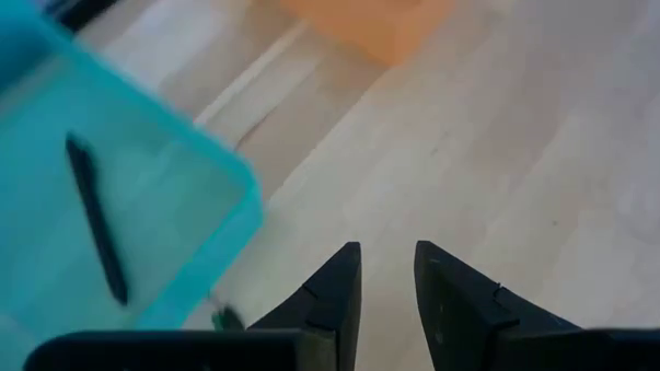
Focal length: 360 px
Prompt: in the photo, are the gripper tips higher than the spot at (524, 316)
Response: Yes.

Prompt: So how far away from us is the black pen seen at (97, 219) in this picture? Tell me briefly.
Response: Depth: 0.257 metres.

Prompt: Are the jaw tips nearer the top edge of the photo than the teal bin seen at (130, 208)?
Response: No.

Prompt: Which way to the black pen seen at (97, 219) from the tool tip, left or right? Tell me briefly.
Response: Going by the photo, left.

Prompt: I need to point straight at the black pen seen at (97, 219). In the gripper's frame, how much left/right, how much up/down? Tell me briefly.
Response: Move 0.198 metres to the left and 0.045 metres down.

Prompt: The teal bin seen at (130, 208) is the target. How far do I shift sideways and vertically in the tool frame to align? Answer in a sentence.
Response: Move the gripper 0.178 metres to the left and 0.040 metres down.

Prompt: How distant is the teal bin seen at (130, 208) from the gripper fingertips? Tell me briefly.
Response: My estimate: 0.237 metres.

